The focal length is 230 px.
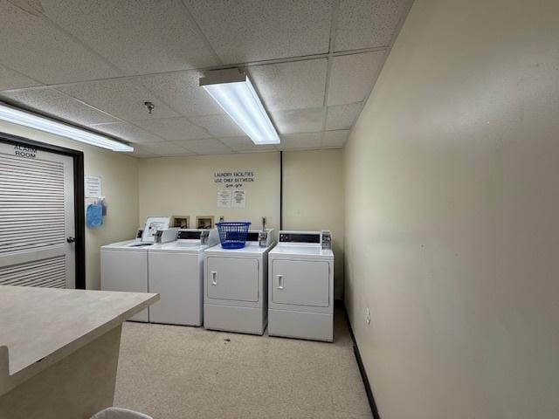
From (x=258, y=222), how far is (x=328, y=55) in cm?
252

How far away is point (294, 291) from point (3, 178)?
2979 millimetres

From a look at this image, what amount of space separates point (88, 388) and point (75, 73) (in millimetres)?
1712

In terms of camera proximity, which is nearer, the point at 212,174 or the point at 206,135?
the point at 206,135

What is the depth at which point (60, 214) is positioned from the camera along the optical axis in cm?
262

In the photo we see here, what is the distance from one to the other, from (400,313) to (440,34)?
3.72 ft

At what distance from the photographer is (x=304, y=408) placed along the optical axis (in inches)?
62.9

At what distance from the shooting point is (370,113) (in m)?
1.66

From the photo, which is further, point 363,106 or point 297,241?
point 297,241

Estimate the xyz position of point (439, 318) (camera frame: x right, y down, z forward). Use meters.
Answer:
(0.53, 0.36, 0.76)

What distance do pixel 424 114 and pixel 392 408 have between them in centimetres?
144

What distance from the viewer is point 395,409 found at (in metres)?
1.16

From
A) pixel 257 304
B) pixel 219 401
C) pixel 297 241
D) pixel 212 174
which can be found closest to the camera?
pixel 219 401

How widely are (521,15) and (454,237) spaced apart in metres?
0.53

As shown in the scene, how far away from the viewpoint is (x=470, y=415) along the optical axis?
61 cm

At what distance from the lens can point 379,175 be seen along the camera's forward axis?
145cm

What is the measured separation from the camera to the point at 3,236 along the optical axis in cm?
212

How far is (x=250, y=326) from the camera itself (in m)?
2.52

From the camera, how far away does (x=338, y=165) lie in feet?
10.7

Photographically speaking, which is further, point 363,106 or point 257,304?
point 257,304

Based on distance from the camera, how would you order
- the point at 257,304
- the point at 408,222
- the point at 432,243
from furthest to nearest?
the point at 257,304, the point at 408,222, the point at 432,243

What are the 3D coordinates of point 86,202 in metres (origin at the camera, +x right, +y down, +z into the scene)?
(-2.41, -0.08, 2.85)

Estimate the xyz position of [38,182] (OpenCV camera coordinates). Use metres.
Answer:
(-2.53, -0.29, 2.40)
